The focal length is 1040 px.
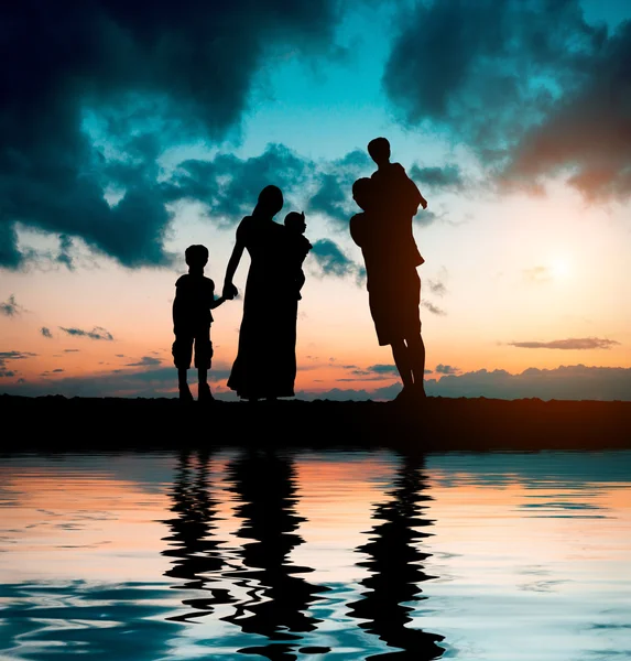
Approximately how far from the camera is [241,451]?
34.6 ft

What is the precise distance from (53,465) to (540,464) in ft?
14.2

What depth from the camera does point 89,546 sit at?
4.64m

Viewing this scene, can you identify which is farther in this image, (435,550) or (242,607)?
(435,550)

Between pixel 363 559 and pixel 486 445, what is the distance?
294 inches

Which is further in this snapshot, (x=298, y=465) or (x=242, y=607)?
(x=298, y=465)

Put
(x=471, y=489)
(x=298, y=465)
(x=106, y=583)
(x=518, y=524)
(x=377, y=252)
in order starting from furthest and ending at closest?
1. (x=377, y=252)
2. (x=298, y=465)
3. (x=471, y=489)
4. (x=518, y=524)
5. (x=106, y=583)

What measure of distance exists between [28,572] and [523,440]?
8538 mm

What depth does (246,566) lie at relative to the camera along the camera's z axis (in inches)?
159

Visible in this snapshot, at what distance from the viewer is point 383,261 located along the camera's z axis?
12.7 meters

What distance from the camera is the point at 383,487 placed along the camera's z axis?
7098mm

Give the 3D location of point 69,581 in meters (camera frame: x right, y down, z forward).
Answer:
(-0.91, 0.93, 3.86)

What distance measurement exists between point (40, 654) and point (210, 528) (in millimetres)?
2349

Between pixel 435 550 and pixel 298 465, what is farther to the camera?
pixel 298 465

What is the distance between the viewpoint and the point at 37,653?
9.19ft

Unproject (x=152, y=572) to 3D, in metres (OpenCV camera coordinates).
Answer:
(-0.62, 0.93, 3.98)

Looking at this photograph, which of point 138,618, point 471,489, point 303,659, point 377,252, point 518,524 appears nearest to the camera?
point 303,659

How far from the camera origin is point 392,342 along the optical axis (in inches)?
494

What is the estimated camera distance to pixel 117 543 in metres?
4.73

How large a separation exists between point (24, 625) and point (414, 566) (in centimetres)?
155

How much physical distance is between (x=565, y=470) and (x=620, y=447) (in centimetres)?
311

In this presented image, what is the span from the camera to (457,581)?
3.80 m

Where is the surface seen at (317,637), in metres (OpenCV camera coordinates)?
(0.01, 0.87, 2.94)
